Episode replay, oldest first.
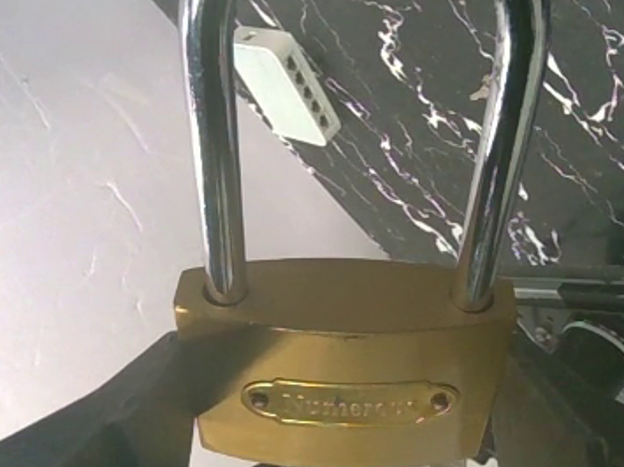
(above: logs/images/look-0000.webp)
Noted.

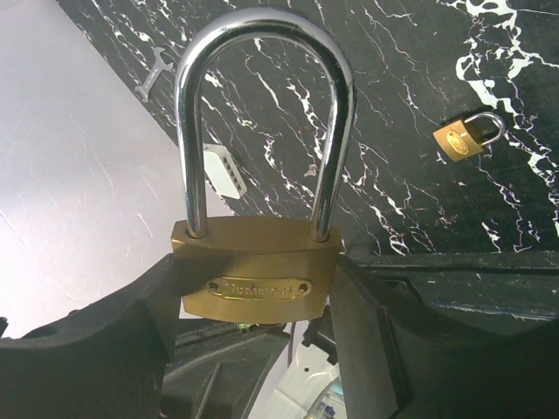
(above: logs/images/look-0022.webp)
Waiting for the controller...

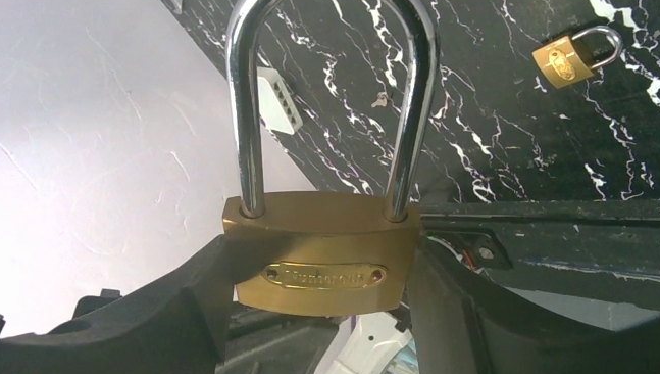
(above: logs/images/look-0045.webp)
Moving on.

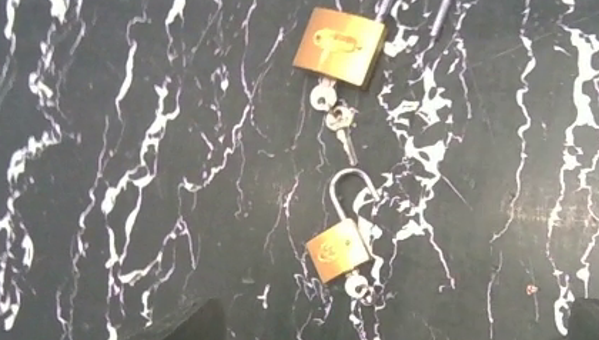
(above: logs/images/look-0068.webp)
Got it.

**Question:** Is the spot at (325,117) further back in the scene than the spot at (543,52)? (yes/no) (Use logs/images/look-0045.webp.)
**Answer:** yes

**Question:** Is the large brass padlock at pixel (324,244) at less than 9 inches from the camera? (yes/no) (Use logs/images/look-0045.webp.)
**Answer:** yes

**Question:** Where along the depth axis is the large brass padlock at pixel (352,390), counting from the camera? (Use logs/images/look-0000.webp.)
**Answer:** 5.1 inches

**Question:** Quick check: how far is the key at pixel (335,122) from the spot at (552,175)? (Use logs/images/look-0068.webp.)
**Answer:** 6.0 inches

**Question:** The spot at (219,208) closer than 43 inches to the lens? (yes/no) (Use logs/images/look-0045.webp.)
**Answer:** yes

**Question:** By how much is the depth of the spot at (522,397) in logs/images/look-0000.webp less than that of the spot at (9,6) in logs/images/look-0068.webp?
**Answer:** 19.8 inches

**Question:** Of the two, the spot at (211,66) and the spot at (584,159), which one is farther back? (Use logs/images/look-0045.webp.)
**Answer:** the spot at (211,66)

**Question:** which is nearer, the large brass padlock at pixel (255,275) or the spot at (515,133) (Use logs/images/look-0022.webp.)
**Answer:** the large brass padlock at pixel (255,275)

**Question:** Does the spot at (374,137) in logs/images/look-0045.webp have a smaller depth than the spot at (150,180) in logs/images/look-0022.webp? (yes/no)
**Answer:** yes

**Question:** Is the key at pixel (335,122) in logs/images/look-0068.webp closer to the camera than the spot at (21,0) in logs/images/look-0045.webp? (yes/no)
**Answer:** yes

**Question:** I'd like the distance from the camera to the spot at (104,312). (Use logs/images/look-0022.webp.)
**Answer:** 3.3 inches

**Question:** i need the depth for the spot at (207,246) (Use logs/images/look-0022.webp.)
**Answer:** 5.0 inches

